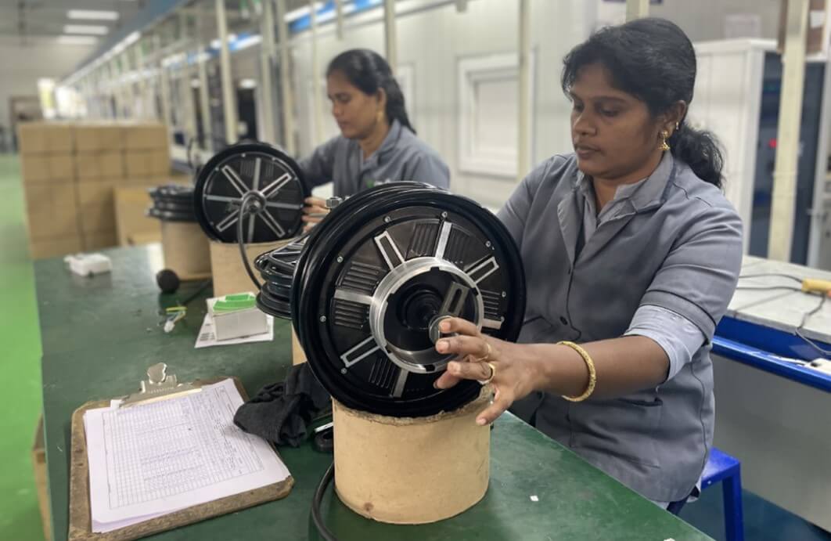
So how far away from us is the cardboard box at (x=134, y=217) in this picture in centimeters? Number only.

364.2

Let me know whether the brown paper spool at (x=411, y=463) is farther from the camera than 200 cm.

No.

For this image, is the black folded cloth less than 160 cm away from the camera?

Yes.

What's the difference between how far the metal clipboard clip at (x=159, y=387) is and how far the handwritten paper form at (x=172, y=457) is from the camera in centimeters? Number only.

18.7

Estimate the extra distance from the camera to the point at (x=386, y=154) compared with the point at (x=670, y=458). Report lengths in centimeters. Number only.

83.2

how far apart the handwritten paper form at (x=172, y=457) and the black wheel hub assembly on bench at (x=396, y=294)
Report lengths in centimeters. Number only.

38.9

